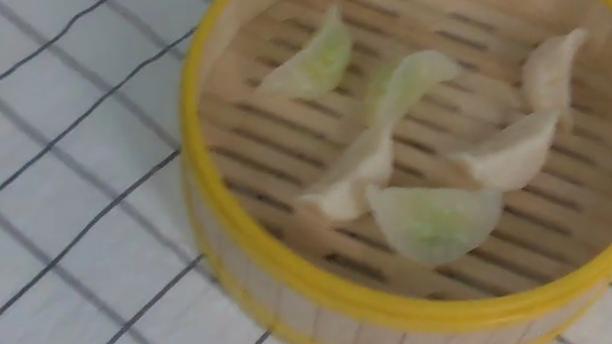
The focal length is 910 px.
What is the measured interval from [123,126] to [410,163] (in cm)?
14.7

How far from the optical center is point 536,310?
0.358 m

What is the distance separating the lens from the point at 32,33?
0.495 meters

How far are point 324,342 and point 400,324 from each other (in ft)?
0.151

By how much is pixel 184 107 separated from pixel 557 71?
0.590 feet

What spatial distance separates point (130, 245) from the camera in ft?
1.417

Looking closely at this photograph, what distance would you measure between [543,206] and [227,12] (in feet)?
0.571

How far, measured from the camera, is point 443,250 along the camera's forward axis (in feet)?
1.283

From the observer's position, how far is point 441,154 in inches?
17.18

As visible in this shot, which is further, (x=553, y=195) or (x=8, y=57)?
(x=8, y=57)

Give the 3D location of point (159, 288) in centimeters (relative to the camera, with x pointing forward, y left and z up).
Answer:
(42.1, 6.6, -5.3)

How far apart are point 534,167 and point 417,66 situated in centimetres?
7.4

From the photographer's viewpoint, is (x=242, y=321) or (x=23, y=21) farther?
(x=23, y=21)

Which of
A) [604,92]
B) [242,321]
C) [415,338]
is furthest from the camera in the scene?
[604,92]

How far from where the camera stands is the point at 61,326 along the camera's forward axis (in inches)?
16.12

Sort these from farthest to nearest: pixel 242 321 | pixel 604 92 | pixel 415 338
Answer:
pixel 604 92, pixel 242 321, pixel 415 338

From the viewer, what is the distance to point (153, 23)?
19.71 inches

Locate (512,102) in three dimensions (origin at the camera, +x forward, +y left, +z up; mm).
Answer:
(456, -105, 35)

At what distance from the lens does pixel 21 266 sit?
0.424 m

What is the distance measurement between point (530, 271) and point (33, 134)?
0.821 ft

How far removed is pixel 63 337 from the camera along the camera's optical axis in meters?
0.407

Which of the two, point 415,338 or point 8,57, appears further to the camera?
point 8,57

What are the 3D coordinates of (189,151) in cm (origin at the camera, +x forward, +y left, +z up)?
(38.9, 4.9, 0.9)
